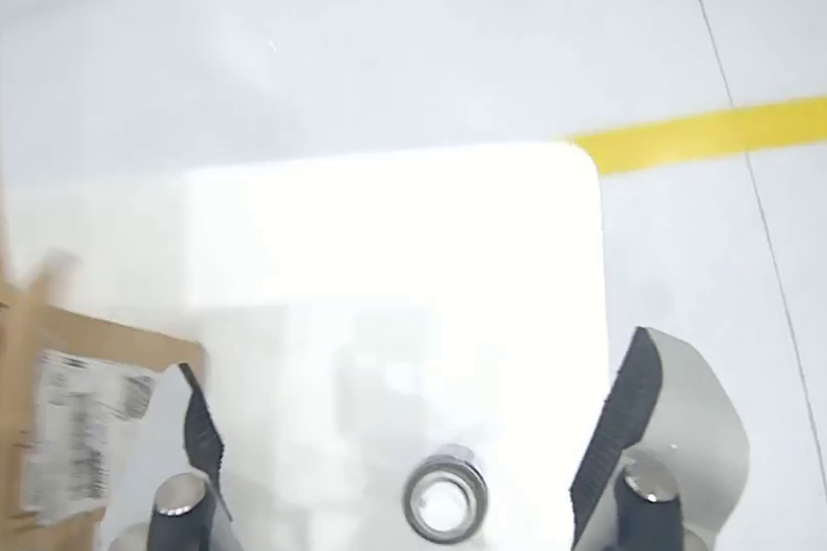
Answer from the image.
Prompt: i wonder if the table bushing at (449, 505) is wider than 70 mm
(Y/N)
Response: N.

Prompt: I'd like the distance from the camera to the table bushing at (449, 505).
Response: About 236 mm.

